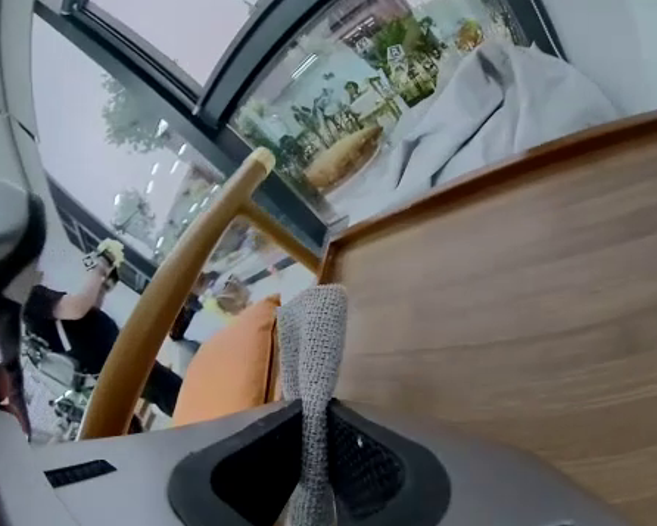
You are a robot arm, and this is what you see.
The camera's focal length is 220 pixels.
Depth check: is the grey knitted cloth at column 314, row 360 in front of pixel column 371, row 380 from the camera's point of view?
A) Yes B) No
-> A
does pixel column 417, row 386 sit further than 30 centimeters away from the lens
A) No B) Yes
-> A
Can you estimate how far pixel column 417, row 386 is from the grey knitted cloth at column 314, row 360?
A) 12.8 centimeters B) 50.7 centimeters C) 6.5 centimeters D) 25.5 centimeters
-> C
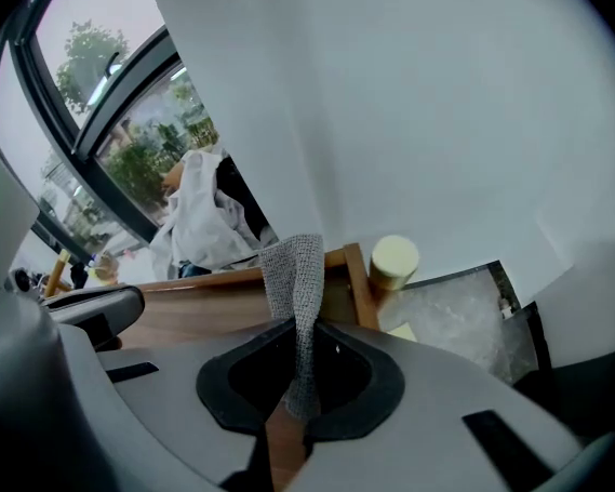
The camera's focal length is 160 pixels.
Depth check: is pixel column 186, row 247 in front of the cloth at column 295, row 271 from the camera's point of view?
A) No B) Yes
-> A
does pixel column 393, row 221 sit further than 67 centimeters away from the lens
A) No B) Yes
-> A
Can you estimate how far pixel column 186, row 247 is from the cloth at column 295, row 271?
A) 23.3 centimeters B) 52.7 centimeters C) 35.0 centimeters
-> C
